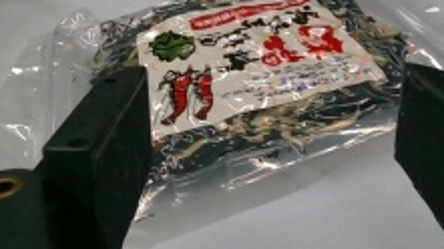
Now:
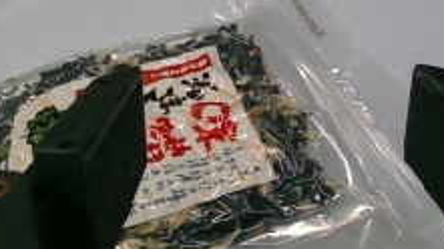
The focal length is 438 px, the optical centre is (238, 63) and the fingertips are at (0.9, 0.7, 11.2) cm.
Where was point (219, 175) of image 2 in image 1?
[334, 74]
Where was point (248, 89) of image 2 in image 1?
[346, 17]
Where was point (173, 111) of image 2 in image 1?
[282, 32]
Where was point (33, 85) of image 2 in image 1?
[146, 19]
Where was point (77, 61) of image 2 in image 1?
[183, 1]
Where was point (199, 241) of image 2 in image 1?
[328, 117]
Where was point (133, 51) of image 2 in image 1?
out of view
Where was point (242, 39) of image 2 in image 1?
out of view
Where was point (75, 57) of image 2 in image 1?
out of view
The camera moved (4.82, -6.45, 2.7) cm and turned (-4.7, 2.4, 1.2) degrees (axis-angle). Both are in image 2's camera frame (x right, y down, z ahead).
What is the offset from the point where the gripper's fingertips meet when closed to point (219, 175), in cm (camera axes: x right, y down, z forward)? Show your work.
Same point in image 1: (334, 74)
Lens distortion: small
With the camera's turn undone = (334, 74) rotated by (4.7, -2.4, -1.2) degrees = (315, 36)
Parallax in y = 36 - 175 = -139 px
Pixels from centre = 36 - 63 = -27 px
Depth = (focal length × move down - pixels from centre × move ahead) / parallax = (438 × (-6.45) - (-27) × 2.7) / (-139) = (-2825.1 - (-72.9)) / (-139) = -2752.2 / (-139) = 19.8 cm
Right of the camera = (x - centre x) × depth / focal length = (219 - 238) × 19.8 / 438 = -0.9 cm
Down from the camera = (y - centre y) × depth / focal length = (175 - 63) × 19.8 / 438 = 5.1 cm
From the fingertips = (right, down, depth) - fingertips = (-0.9, 5.1, 19.8) - (0.9, 0.7, 11.2) = (-1.8, 4.4, 8.6) cm
Between the fingers? no
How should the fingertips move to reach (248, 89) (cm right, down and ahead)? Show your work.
Same point in image 1: (346, 17)
Lens distortion: small
With the camera's turn undone = (346, 17) rotated by (4.7, -2.4, -1.2) degrees = (327, -21)
Parallax in y = -21 - 89 = -110 px
Pixels from centre = -21 - 63 = -84 px
Depth = (focal length × move down - pixels from centre × move ahead) / parallax = (438 × (-6.45) - (-84) × 2.7) / (-110) = (-2825.1 - (-226.8)) / (-110) = -2598.3 / (-110) = 23.6 cm
Right of the camera = (x - centre x) × depth / focal length = (248 - 238) × 23.6 / 438 = 0.5 cm
Down from the camera = (y - centre y) × depth / focal length = (89 - 63) × 23.6 / 438 = 1.4 cm
From the fingertips = (right, down, depth) - fingertips = (0.5, 1.4, 23.6) - (0.9, 0.7, 11.2) = (-0.4, 0.7, 12.4) cm
Between the fingers? no
